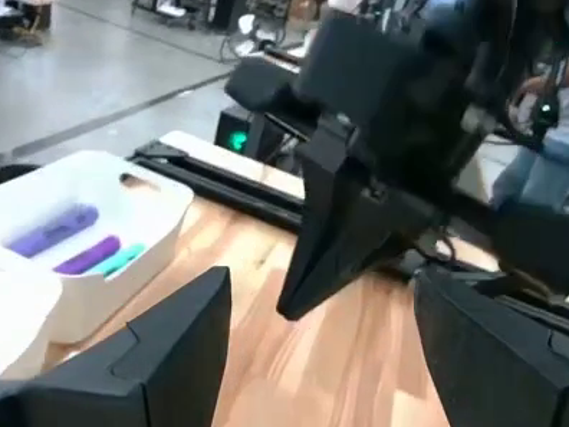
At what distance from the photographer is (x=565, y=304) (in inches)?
24.71

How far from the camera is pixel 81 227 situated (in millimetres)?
505

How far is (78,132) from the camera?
2601 millimetres

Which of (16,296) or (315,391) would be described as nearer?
(16,296)

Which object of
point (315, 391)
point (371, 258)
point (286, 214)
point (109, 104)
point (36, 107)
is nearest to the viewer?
point (371, 258)

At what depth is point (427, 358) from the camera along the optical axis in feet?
0.326

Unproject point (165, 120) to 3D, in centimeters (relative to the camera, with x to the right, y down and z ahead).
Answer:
(-78.5, -61.8, 308.4)

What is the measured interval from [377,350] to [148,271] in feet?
0.821

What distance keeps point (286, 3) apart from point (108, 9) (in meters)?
1.952

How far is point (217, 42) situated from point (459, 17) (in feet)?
17.505

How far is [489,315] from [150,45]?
5.005 m

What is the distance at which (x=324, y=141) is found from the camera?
212 mm

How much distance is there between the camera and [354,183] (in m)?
0.209

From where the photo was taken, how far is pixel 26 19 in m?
3.800

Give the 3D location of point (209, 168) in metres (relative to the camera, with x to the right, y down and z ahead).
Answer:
(-0.115, -0.068, 0.708)

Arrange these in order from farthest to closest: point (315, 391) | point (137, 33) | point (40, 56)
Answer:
point (137, 33)
point (40, 56)
point (315, 391)

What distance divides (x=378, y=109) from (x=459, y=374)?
9.5cm

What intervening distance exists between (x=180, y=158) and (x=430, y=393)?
1.566ft

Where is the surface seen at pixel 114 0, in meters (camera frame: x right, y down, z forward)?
(-1.939, -2.420, 5.277)

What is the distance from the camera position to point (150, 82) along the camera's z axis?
3690mm

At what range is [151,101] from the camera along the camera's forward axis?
3.313m

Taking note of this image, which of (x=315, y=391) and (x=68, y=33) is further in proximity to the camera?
(x=68, y=33)
